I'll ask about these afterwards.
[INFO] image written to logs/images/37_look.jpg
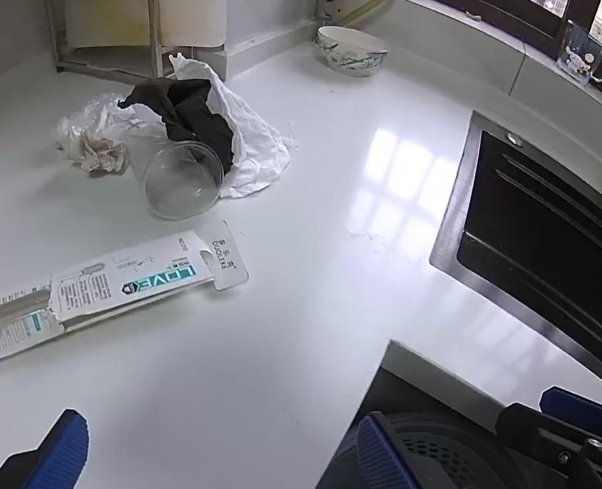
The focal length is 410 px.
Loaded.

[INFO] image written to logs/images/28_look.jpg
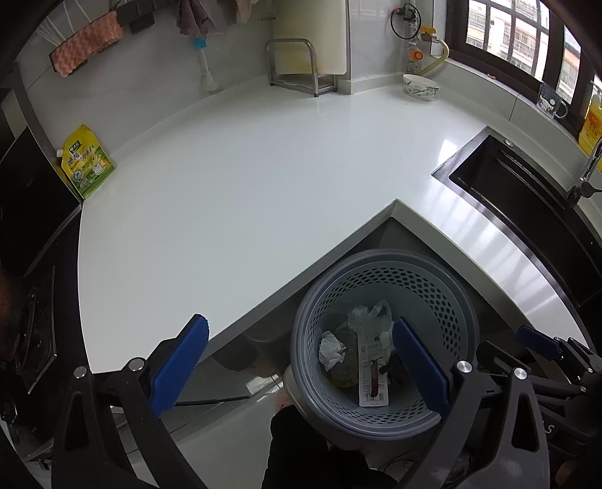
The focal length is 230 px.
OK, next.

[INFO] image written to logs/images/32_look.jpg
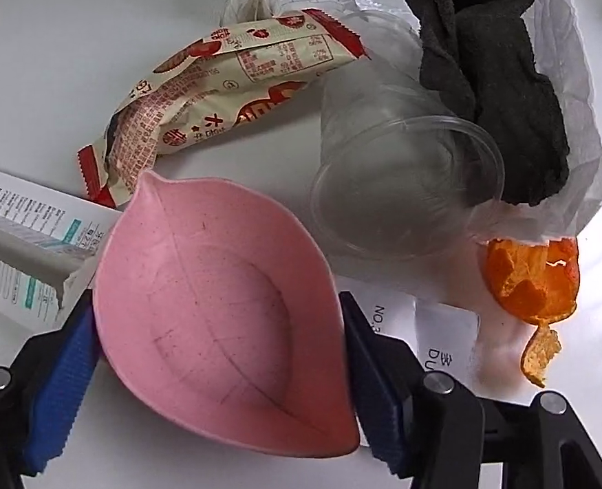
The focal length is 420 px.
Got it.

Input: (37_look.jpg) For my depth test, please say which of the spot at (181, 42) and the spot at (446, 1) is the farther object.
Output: The spot at (446, 1).
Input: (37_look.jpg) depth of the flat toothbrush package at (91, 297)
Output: 22.8 centimetres.
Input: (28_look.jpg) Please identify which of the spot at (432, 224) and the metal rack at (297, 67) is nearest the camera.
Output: The spot at (432, 224).
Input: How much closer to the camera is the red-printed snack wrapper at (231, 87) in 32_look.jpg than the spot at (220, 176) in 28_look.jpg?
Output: 19.7 centimetres.
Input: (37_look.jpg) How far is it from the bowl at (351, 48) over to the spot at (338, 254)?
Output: 38.4 centimetres.
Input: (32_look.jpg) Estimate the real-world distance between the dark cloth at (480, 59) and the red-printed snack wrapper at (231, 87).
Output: 8.9 centimetres.
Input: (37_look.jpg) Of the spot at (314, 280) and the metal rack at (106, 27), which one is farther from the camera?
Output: The metal rack at (106, 27).
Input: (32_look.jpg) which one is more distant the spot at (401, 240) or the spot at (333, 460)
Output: The spot at (401, 240).
